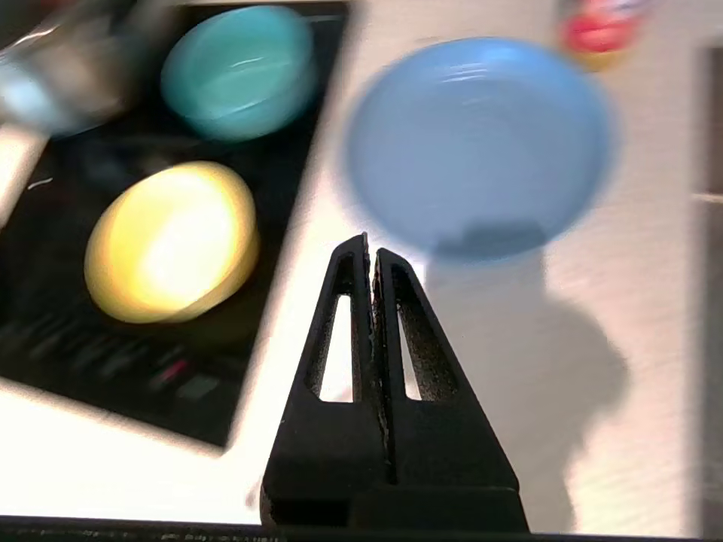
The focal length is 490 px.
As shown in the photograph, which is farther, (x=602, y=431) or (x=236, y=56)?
(x=236, y=56)

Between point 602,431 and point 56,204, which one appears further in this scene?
point 56,204

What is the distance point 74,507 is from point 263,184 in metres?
0.301

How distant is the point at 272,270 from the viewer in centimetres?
39.7

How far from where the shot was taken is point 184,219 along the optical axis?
0.386 metres

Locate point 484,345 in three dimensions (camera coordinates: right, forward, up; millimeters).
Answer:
(85, 351, -53)

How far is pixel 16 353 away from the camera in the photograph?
0.406 m

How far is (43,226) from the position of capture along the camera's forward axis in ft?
1.459

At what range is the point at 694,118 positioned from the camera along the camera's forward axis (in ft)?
1.261

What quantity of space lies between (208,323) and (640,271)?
12.62 inches

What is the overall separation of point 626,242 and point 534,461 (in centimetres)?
16.6

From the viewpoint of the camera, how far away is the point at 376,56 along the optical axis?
1.502 ft

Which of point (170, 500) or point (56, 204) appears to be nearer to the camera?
point (170, 500)

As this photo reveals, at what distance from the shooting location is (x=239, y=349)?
1.236 feet

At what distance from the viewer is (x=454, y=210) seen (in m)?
0.385

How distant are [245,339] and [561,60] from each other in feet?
1.081

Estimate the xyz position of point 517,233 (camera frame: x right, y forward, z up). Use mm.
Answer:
(112, 368, 27)

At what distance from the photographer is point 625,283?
351 millimetres

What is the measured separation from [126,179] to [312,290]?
22.1cm

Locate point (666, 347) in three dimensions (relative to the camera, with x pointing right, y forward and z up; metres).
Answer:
(0.197, 0.333, -0.050)

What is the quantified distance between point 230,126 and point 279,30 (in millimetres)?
96
